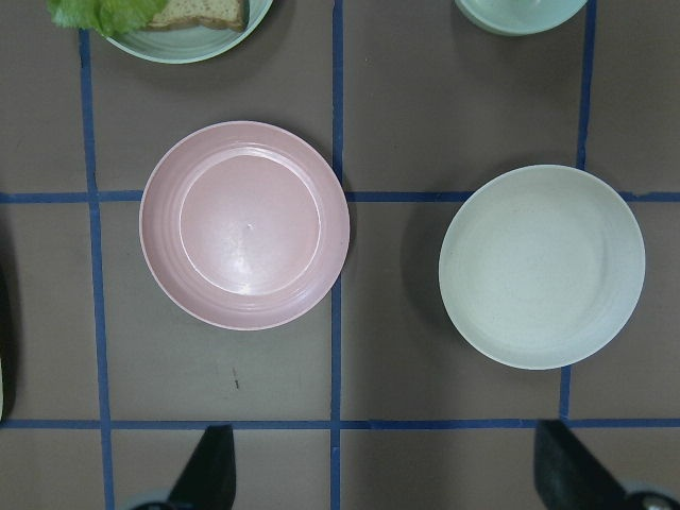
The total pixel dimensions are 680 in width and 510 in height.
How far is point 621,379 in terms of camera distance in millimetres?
517

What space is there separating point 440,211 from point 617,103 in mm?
202

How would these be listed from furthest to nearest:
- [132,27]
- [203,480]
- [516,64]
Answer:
[516,64], [132,27], [203,480]

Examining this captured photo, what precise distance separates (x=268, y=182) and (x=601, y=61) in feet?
1.131

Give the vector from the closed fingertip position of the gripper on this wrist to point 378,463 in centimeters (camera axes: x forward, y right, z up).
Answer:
(36.6, 2.6, -16.3)

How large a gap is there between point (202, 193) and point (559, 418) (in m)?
0.437

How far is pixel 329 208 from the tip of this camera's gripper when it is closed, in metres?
0.342

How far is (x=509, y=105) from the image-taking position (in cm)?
48.1

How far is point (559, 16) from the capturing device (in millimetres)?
435

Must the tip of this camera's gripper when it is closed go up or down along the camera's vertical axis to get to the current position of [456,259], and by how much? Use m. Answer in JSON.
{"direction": "up", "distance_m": 0.055}

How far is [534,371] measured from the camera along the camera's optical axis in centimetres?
51.5

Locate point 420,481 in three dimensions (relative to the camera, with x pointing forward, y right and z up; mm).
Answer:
(529, 83, -242)

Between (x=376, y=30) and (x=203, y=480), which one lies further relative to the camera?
(x=376, y=30)

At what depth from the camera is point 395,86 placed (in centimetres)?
47.8

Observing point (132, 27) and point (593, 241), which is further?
point (593, 241)

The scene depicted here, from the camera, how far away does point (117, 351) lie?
508 mm

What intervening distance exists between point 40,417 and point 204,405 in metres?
0.172

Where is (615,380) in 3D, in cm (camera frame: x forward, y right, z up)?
(51.7, 28.7, -13.0)

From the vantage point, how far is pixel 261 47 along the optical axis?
47.2 cm

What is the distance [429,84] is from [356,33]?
8.5 centimetres

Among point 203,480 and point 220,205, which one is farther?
point 220,205

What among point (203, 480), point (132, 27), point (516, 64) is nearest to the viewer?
point (203, 480)

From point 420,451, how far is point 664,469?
10.52 inches

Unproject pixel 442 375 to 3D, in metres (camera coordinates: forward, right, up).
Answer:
(0.515, 0.104, -0.124)

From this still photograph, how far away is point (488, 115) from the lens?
1.580 ft

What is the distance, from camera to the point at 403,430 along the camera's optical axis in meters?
0.522

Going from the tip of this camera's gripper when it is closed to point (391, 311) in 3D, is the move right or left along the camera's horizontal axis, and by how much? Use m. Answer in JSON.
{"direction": "right", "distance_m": 0.038}
